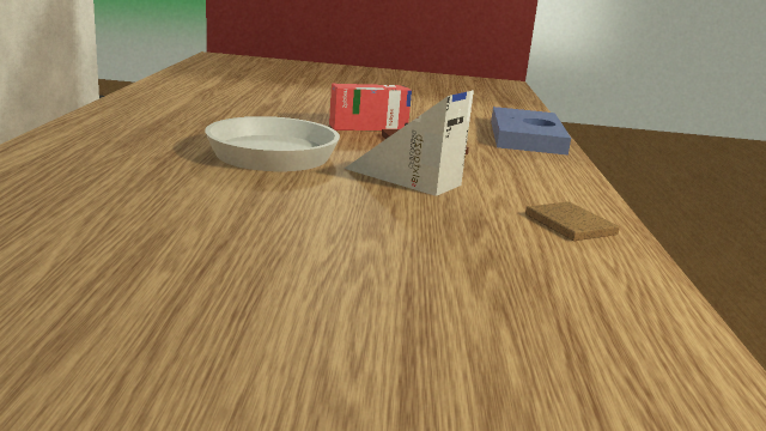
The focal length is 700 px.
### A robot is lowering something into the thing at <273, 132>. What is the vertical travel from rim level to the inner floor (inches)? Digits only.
0.7

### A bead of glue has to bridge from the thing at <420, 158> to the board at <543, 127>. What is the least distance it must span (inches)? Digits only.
5.9

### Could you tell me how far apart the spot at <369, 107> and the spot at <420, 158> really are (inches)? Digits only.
8.0

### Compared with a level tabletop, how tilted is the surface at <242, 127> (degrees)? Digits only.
67

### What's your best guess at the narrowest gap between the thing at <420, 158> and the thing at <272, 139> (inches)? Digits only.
0.8

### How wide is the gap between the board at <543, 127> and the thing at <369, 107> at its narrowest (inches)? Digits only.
3.9

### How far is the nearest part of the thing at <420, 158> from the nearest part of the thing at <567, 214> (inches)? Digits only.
2.9

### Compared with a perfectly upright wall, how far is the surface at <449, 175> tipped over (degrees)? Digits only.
0

